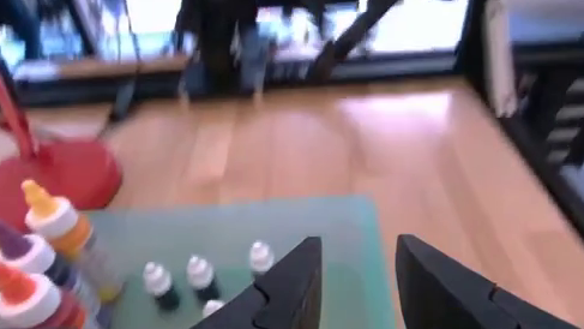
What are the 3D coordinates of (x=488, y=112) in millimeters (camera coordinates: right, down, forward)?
(257, -68, 496)

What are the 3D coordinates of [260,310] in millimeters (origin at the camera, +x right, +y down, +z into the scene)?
(-5, 24, 63)

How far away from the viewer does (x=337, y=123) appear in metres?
0.502

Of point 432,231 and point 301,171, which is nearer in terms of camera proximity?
point 432,231

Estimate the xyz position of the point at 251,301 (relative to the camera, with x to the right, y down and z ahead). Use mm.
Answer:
(-7, 24, 66)

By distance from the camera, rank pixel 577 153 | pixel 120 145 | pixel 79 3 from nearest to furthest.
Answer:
1. pixel 120 145
2. pixel 577 153
3. pixel 79 3

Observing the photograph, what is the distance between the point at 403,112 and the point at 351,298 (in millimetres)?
290

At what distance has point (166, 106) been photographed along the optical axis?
570 mm

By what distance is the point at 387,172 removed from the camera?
42.0 cm

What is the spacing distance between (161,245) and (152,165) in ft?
0.482

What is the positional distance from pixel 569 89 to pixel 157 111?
60.7 centimetres

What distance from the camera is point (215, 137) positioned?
0.500m

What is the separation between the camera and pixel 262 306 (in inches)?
2.53

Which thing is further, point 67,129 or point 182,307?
point 67,129

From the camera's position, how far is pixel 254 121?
52.0cm

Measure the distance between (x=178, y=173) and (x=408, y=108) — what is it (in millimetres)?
304

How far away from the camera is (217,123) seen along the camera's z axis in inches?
20.65

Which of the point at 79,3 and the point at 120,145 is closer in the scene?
the point at 120,145

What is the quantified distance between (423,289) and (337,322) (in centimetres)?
22.9

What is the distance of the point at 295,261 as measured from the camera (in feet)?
0.280

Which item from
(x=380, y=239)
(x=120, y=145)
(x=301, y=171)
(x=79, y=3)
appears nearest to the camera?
(x=380, y=239)

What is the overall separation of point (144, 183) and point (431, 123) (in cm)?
35.1

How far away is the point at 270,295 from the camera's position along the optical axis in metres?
0.068
